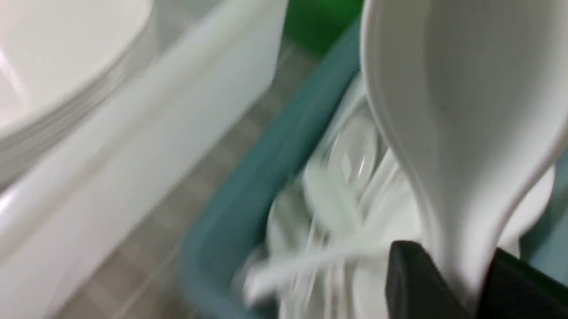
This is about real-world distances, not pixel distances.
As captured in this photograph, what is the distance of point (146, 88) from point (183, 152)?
9.5 centimetres

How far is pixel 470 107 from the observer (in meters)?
0.124

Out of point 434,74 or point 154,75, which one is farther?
point 154,75

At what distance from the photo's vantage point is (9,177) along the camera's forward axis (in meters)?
0.357

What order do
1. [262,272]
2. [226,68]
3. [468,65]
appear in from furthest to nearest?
[226,68], [262,272], [468,65]

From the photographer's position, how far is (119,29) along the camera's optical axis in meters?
0.382

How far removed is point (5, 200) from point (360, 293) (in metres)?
0.214

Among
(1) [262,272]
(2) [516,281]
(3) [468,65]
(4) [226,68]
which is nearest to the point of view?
(2) [516,281]

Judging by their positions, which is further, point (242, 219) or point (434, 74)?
point (242, 219)

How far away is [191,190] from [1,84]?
0.187m

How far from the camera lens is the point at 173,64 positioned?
0.901 ft

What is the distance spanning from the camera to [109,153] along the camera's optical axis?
269mm

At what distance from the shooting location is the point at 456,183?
12.1 cm

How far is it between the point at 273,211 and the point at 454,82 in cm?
21.5

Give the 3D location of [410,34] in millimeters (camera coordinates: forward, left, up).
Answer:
(120, -35, 39)

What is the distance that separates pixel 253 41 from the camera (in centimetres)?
33.9

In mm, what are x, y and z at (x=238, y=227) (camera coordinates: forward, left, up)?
(300, 40, -45)

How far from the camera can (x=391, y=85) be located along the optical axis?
0.123 m

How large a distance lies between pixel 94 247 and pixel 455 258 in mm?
295

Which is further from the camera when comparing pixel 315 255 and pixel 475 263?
pixel 315 255

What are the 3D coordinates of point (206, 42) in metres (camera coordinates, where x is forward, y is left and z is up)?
(0.286, 0.061, 0.089)

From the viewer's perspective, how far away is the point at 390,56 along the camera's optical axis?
120 mm

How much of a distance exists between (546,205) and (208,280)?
24.6 centimetres
